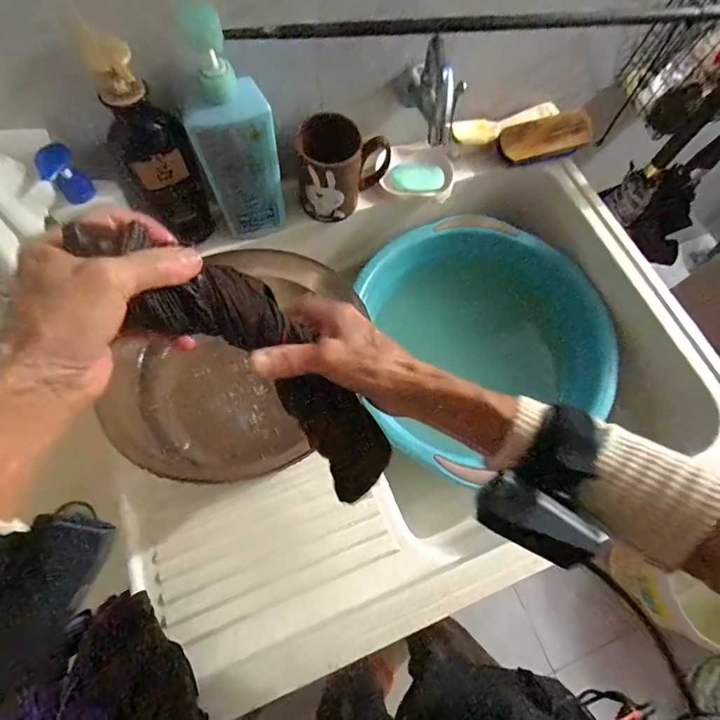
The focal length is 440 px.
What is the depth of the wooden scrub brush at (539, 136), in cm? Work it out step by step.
Edges: (497, 149), (592, 126)
Real size across the view: about 14.4 cm
Size in pixels = sqrt((592 - 497)^2 + (149 - 126)^2) = 98 px
Distance from the camera = focal length * real size / size in pixels = 440 * 14.4 / 98 = 64.7 cm
